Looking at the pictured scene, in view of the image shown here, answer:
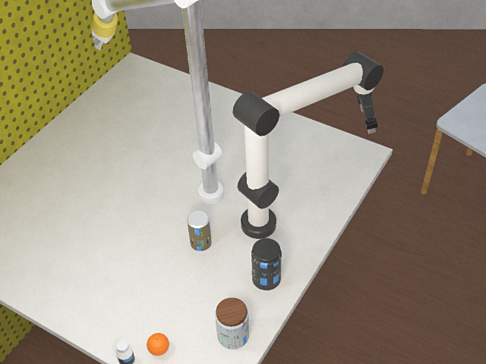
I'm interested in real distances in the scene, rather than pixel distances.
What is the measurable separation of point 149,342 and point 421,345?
139.6 cm

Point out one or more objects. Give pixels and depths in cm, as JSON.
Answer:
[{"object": "bottle", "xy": [124, 353], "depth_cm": 172.4}]

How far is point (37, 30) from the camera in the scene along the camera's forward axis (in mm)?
2217

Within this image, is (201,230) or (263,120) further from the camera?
(201,230)

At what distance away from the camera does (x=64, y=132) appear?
240.5 centimetres

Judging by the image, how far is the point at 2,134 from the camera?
2.255 m

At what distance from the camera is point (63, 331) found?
185.8 centimetres

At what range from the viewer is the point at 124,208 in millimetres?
2153

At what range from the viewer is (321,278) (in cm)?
297.2

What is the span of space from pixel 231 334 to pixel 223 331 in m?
0.023

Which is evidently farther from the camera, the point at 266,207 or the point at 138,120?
the point at 138,120

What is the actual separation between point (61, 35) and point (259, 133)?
0.982m

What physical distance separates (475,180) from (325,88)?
5.826ft

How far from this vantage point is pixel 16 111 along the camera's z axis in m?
2.271

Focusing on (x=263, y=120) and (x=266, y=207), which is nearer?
(x=263, y=120)

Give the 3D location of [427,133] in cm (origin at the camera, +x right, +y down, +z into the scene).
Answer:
(98.5, -25.8, 357.8)

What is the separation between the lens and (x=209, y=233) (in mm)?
1993

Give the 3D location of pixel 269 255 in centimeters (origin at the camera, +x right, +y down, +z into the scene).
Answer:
(7.2, 20.2, 182.9)
